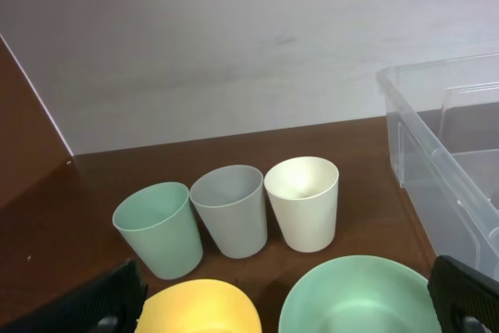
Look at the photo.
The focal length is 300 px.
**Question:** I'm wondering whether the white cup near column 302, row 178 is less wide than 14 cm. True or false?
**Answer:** true

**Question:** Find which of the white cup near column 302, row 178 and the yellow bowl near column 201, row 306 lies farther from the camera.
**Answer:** white cup

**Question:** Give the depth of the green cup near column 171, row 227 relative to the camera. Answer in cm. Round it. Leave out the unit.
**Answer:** 28

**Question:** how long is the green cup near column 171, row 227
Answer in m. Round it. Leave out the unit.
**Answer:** 0.10

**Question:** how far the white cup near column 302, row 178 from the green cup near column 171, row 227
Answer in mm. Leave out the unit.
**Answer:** 148

